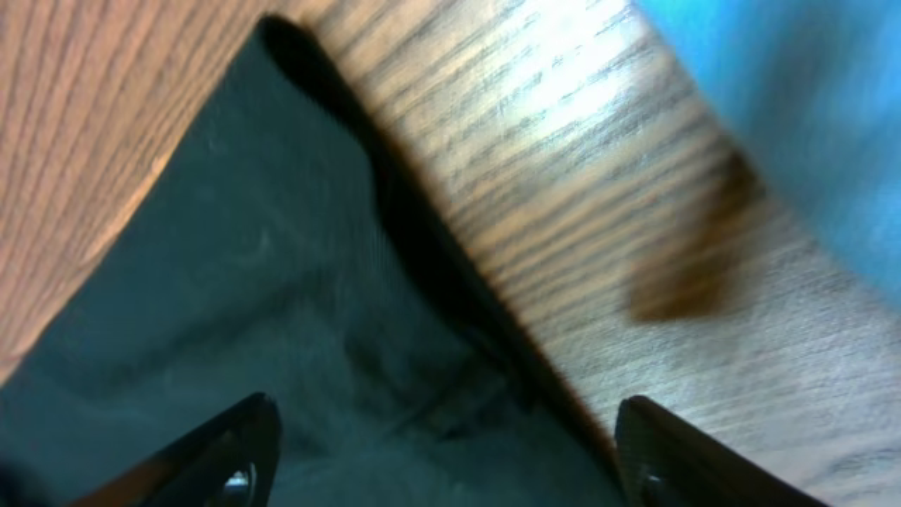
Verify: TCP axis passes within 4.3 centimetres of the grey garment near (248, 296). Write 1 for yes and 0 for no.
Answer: 0
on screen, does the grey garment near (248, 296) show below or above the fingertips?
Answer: above
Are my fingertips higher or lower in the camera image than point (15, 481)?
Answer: higher
